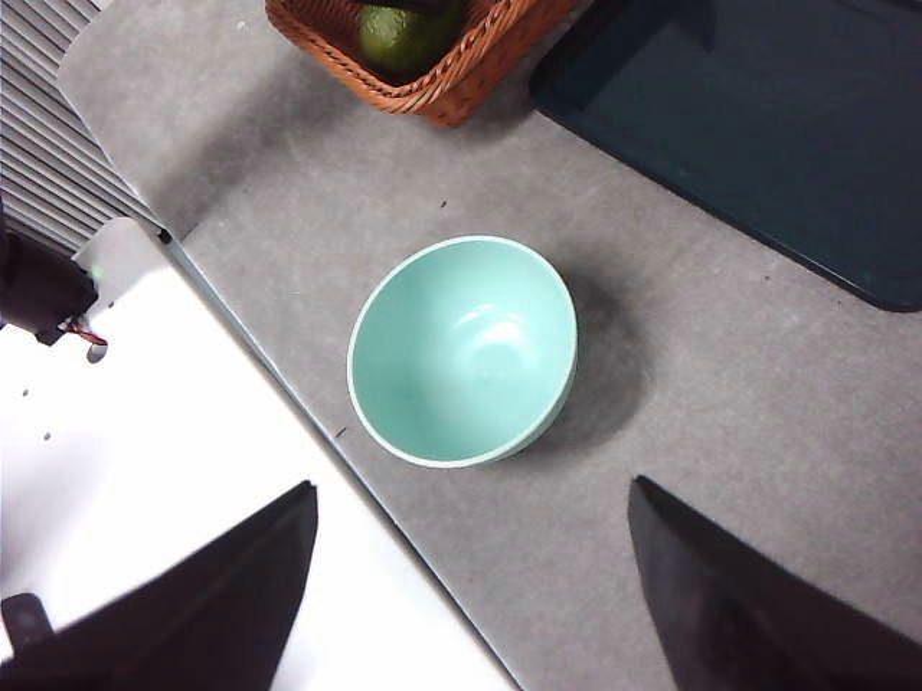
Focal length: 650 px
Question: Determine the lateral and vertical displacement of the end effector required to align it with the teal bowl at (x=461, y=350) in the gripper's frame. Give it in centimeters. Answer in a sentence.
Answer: The in-plane displacement from the gripper axis to the teal bowl at (x=461, y=350) amounts to 0.7 cm left and 6.4 cm down.

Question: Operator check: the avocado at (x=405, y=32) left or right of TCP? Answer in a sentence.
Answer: Measured against the claw, the avocado at (x=405, y=32) lies left.

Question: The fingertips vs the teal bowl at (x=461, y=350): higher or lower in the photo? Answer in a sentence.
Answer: In the photo, the fingertips appear lower than the teal bowl at (x=461, y=350).

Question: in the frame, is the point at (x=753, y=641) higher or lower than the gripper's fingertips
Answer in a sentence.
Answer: The point at (x=753, y=641) is lower in the frame.

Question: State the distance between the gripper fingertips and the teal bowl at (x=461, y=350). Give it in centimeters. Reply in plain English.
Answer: Straight-line range from the fingertips to the teal bowl at (x=461, y=350): 24.5 cm.

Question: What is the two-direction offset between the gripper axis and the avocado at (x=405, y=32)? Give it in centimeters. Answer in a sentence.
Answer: To line the gripper up with the avocado at (x=405, y=32) in its own frame, it should move 4.3 cm left and 10.7 cm up.

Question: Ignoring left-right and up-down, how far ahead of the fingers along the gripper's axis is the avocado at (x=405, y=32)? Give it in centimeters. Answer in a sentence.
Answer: The approach depth from the fingertips to the avocado at (x=405, y=32) is about 36.0 cm.

